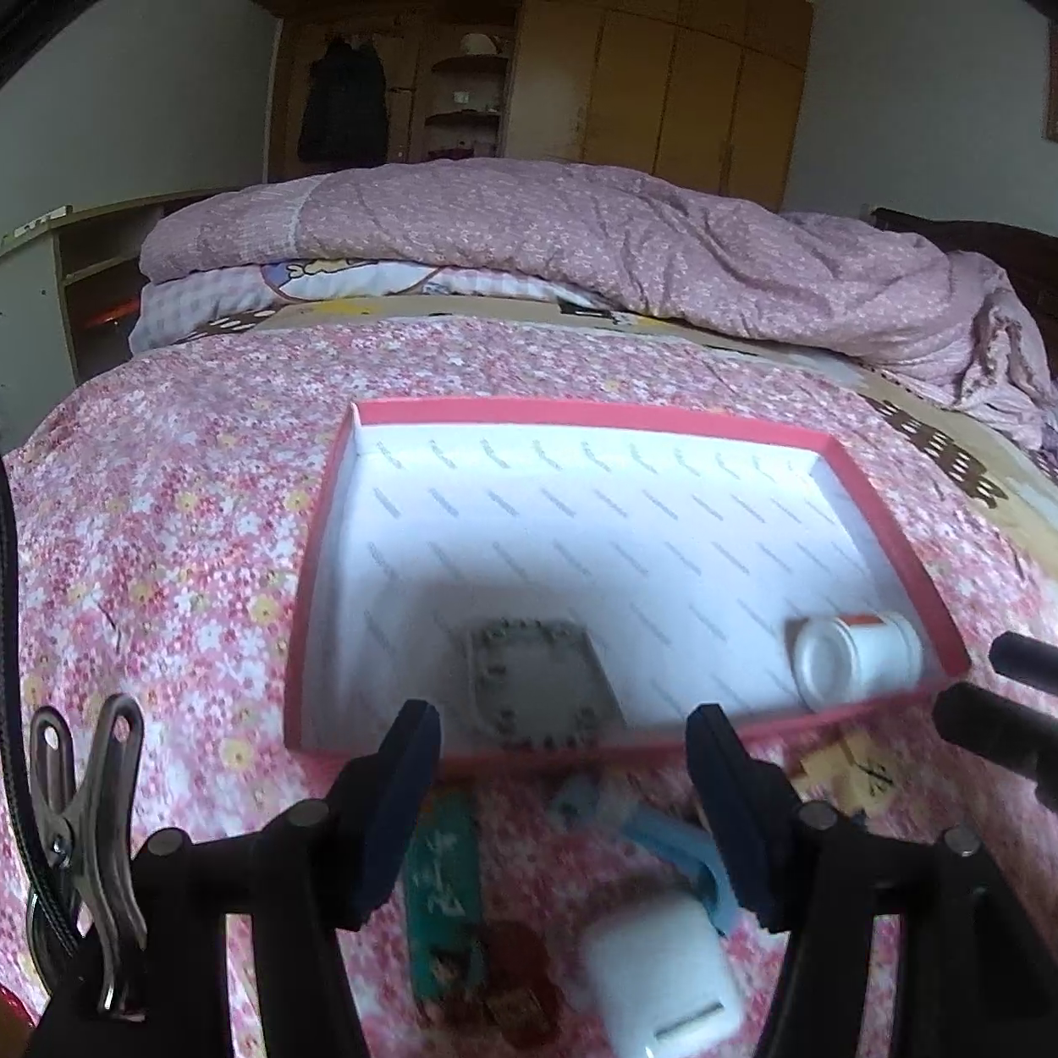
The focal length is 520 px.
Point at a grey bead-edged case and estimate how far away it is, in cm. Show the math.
Location: (535, 691)
Edges: (469, 691), (605, 673)
Span in the image = sqrt((605 - 469)**2 + (691 - 673)**2) = 137 px
Physical span ~ 4.7 cm
Distance = focal length * physical span / span in the image = 520 * 4.7 / 137 = 17.8 cm
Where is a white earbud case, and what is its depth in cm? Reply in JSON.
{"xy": [662, 974], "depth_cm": 11.3}
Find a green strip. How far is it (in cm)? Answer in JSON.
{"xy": [442, 889], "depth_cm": 12.9}
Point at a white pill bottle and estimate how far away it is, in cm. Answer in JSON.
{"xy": [852, 657], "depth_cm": 17.0}
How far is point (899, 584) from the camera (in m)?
0.236
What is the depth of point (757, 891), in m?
0.067
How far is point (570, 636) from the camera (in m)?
0.193
